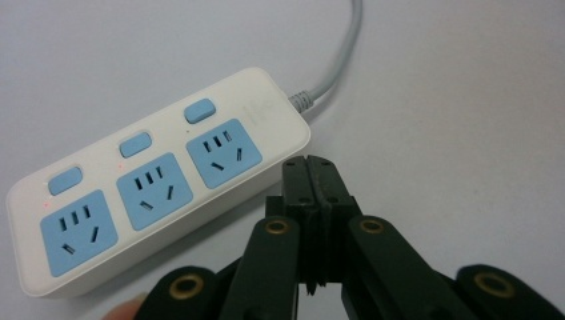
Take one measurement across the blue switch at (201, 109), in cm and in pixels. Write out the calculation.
Real size: about 1.8 cm
Opposite edges: (185, 117), (213, 104)
Size in the image = sqrt((213 - 185)^2 + (117 - 104)^2) = 31 px
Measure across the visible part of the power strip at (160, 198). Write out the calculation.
Real size: about 7.4 cm
Opposite edges: (125, 128), (180, 237)
Size in the image = sqrt((180 - 125)^2 + (237 - 128)^2) = 122 px
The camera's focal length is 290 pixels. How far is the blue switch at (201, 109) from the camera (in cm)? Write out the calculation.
Distance = focal length * real size / size in the image = 290 * 1.8 / 31 = 16.8 cm
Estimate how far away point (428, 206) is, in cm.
17.9
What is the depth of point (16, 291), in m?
0.165
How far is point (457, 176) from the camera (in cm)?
18.6
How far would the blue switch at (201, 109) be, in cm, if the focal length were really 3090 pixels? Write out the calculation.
Distance = focal length * real size / size in the image = 3090 * 1.8 / 31 = 179.4 cm
